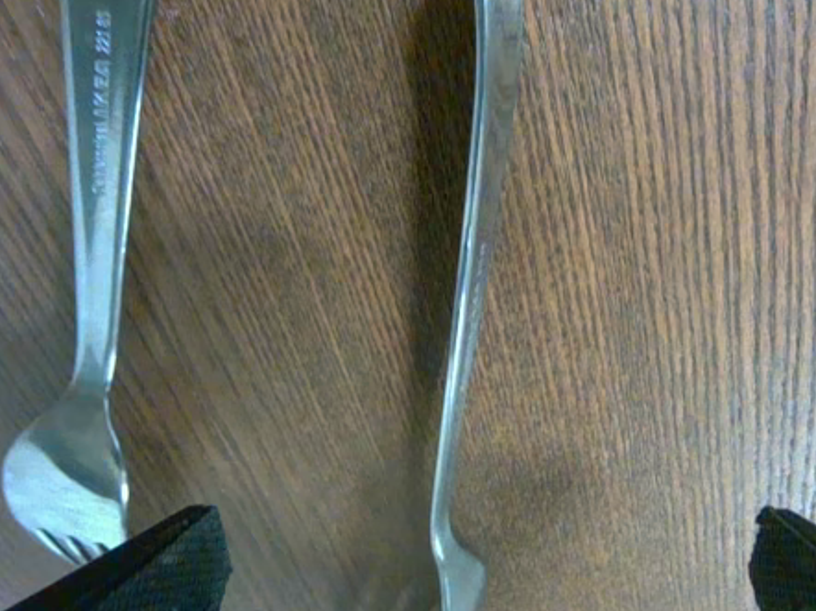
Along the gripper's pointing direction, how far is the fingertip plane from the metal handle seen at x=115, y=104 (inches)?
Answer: approximately 1.5 in
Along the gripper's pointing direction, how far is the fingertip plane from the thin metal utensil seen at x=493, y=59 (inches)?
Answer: approximately 1.4 in
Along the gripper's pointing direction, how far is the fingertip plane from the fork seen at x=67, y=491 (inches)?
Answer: approximately 1.2 in
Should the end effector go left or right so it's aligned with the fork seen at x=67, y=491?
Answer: left
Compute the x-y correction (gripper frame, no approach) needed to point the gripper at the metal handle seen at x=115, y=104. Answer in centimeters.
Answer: left: 6.4 cm; up: 6.2 cm
